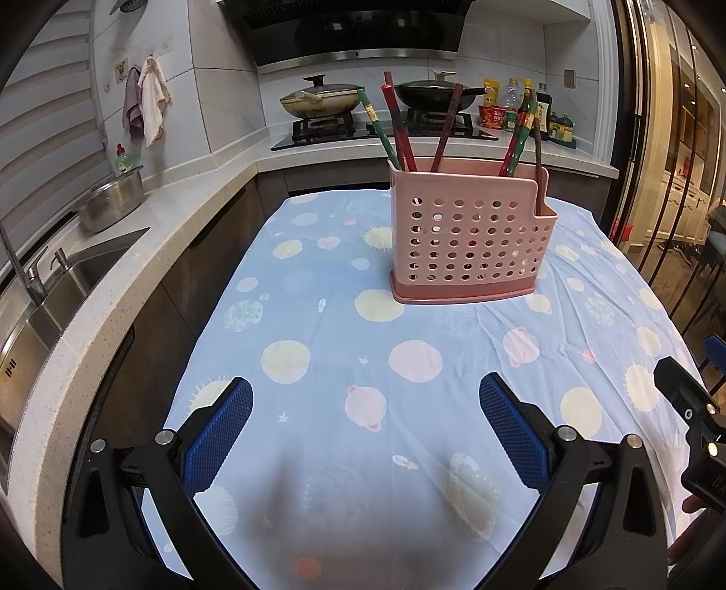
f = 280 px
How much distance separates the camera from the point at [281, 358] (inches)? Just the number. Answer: 10.1
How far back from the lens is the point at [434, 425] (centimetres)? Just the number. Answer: 19.9
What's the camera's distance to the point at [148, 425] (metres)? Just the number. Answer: 0.288
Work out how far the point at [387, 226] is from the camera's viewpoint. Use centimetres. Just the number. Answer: 42.8
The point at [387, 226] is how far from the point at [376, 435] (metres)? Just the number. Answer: 0.317
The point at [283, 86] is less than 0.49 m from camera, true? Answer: No.
